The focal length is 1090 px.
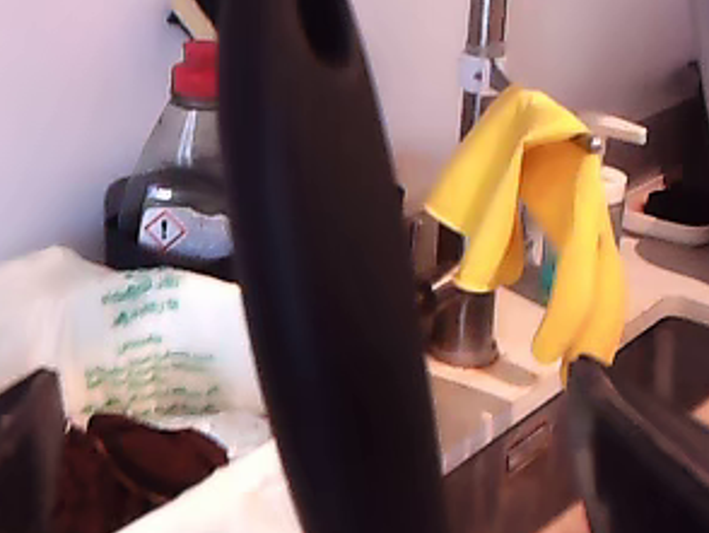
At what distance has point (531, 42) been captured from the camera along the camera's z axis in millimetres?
957

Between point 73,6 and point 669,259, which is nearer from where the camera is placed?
point 73,6

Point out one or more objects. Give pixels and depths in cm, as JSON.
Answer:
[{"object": "yellow rubber glove", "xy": [536, 206], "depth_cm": 62.9}]

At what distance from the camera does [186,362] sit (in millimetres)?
536

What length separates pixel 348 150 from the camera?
0.131m

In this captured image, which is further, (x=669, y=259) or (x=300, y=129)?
(x=669, y=259)

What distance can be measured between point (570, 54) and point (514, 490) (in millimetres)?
416

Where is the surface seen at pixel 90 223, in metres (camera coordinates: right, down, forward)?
(-0.147, -0.024, 0.600)

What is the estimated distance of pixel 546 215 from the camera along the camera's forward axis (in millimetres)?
623

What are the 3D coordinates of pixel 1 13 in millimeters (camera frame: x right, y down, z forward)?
(-177, -127, 528)

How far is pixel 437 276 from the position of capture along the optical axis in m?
0.788

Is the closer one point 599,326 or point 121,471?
point 121,471

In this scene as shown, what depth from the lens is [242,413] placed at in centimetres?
52.6

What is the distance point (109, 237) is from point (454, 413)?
30.3 centimetres

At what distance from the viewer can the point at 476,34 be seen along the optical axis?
749mm

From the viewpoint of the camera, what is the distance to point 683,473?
0.342 ft

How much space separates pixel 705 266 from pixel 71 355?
69.3cm

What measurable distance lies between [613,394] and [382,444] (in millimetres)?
30
